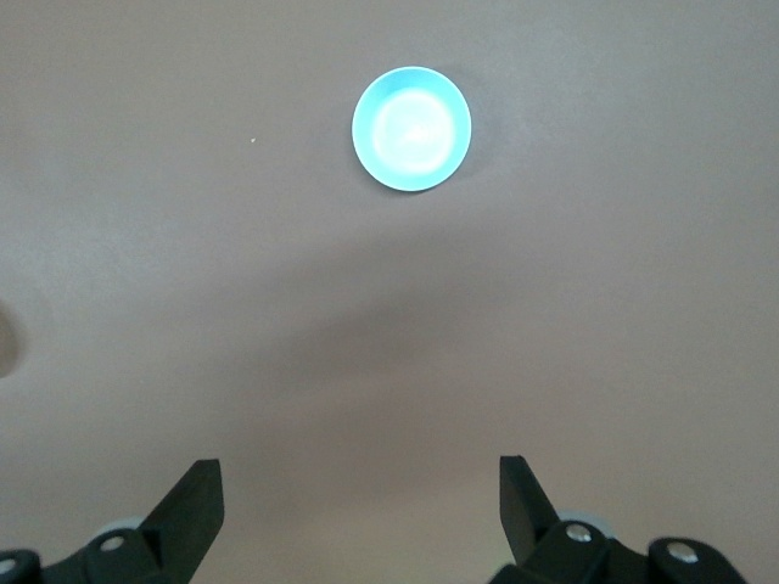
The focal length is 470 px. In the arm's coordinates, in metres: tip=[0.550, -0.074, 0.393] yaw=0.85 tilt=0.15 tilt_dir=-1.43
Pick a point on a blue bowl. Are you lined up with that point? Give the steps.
Blue bowl: pixel (412, 116)
Going straight down, the gripper lands at: (412, 269)
Offset right in the picture ≈ 0.000 m
Offset up in the picture ≈ 0.167 m
Picture right, in the arm's axes = (cos(yaw), sin(yaw)) = (cos(0.85), sin(0.85)) = (0.660, 0.751)
Picture up, in the arm's axes = (-sin(yaw), cos(yaw)) = (-0.751, 0.660)
Move = offset right · picture right + offset up · picture up = 0.000 · (0.660, 0.751) + 0.167 · (-0.751, 0.660) = (-0.125, 0.110) m
Goal = tip + move = (0.550, -0.074) + (-0.125, 0.110) = (0.425, 0.036) m
Distance to move = √((-0.125)² + 0.110²) = 0.167 m
Lined up (within 0.02 m)? 0.167 ≥ 0.02, so no
